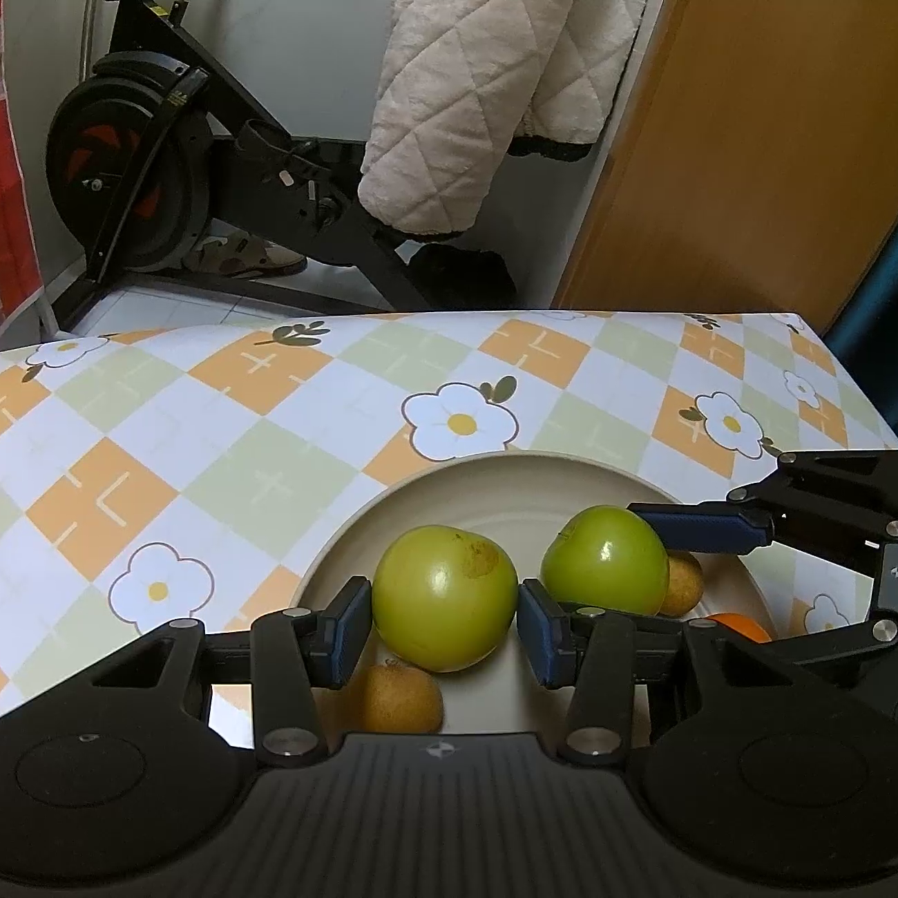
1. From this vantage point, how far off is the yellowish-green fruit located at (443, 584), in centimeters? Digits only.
14.1
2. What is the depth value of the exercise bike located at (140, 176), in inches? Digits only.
29.5
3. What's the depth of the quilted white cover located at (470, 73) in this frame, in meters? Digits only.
0.442
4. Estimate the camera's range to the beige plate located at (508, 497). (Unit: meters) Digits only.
0.208
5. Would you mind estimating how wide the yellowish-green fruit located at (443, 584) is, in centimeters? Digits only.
4.2
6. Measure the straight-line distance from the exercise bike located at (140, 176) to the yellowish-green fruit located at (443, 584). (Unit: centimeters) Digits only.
102.7
